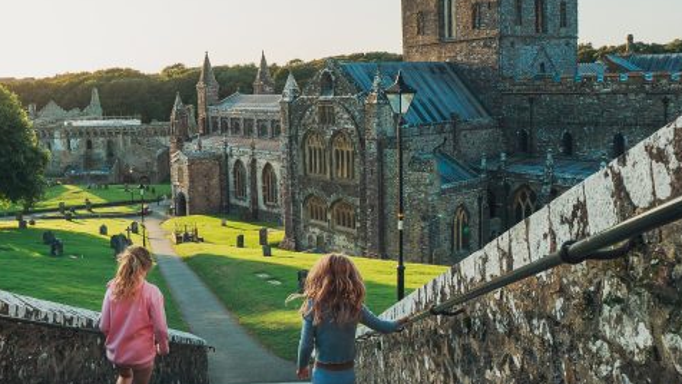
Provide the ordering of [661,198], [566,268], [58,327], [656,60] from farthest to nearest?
[656,60]
[58,327]
[566,268]
[661,198]

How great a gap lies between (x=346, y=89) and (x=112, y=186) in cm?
4508

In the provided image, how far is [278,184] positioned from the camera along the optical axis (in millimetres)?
52616

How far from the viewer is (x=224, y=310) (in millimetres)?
24966

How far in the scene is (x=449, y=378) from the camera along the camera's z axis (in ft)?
16.5

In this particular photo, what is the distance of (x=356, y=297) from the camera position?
5.62 metres

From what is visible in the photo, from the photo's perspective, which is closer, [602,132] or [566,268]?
[566,268]

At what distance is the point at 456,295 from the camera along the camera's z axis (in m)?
4.72

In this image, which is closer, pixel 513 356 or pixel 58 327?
pixel 513 356

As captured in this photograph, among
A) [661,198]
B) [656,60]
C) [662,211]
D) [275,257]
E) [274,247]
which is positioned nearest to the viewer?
[662,211]

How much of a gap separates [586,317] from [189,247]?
37996 millimetres

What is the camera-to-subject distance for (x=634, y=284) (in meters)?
2.82

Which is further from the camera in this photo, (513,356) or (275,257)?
(275,257)

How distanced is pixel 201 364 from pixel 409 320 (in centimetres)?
1024

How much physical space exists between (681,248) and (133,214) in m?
55.3

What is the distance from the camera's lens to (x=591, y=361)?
10.3 ft

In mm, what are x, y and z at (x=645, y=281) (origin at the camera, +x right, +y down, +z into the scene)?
(1022, 291, 2759)

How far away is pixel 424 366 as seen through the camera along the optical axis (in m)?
5.81

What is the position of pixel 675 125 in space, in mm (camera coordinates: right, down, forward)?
(1084, -236, 2601)

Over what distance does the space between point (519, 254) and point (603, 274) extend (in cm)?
80

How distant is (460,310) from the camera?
4706 mm

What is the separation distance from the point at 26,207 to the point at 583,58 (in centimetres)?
5903

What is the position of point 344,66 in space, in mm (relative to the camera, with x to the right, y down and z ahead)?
(102, -6354, 36352)
